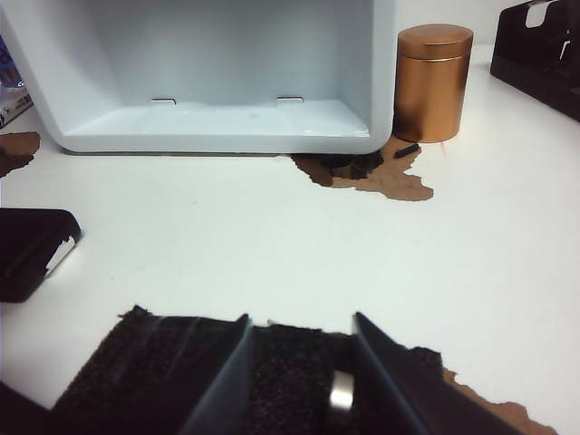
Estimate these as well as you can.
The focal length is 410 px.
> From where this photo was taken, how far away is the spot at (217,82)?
Approx. 31 centimetres.
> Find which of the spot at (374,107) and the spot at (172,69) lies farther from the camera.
The spot at (172,69).
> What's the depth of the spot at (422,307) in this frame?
Approx. 18 centimetres.
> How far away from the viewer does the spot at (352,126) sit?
Approx. 27 centimetres.
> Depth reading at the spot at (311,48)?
Approx. 28 centimetres.
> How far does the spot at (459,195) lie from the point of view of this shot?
Approx. 24 centimetres.
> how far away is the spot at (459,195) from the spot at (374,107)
Approx. 7 centimetres.
